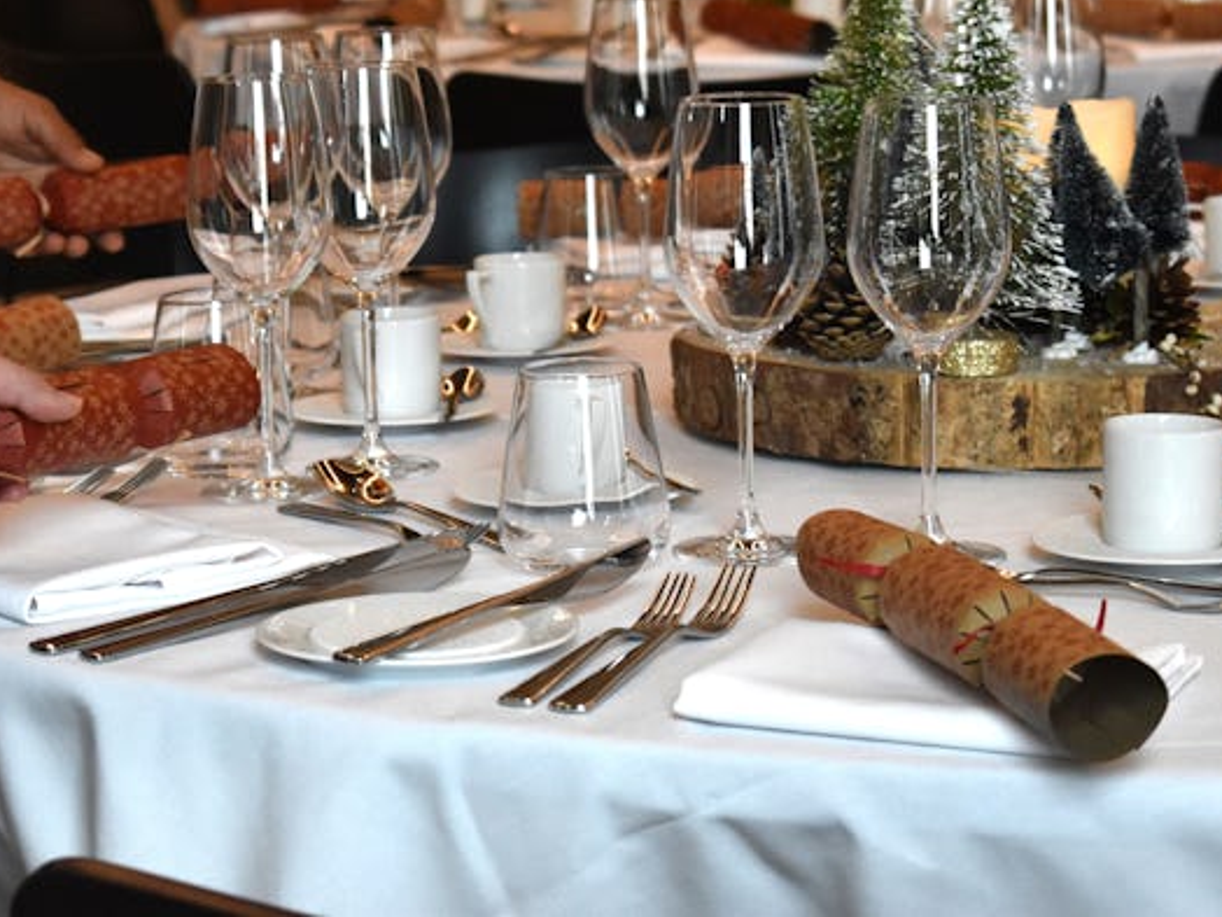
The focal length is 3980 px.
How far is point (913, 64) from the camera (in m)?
2.259
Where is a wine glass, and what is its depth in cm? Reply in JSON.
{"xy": [926, 241], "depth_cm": 191.3}
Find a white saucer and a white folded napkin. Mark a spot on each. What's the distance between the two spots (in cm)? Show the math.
White saucer: at (404, 610), depth ≈ 185.9 cm
White folded napkin: at (871, 689), depth ≈ 172.7 cm
Gap in the image plane ≈ 20.3 cm
Depth gap = 185.9 − 172.7 = 13.2 cm
Straight-line distance = √(gap in the image plane² + depth gap²) = √(20.3² + 13.2²) = 24.2 cm
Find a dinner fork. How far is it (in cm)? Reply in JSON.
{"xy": [654, 640], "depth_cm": 181.8}
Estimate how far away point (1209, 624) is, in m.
1.842
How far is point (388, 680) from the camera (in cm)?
178.2
